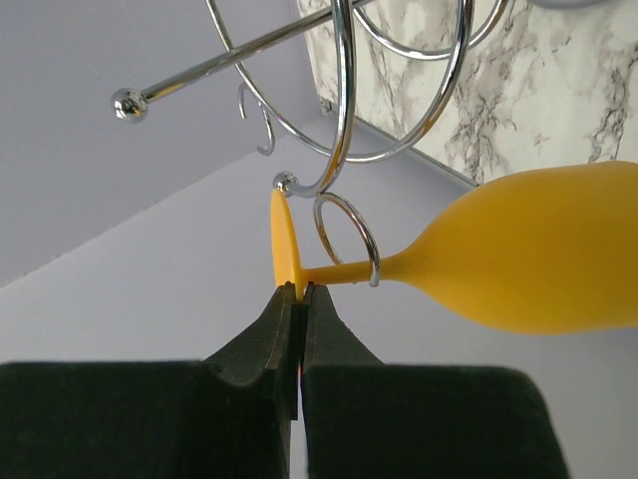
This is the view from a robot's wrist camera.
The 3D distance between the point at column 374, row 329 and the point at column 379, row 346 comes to 2.1 cm.
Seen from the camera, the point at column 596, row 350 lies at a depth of 36.5 cm.
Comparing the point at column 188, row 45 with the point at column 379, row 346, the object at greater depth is the point at column 188, row 45.
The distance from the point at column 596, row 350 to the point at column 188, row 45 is 63.4 cm.
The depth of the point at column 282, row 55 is 65.2 cm.
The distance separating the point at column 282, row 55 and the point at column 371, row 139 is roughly 20.6 cm.
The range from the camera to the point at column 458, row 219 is 16.7 cm.
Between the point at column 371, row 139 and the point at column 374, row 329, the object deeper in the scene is the point at column 371, row 139.
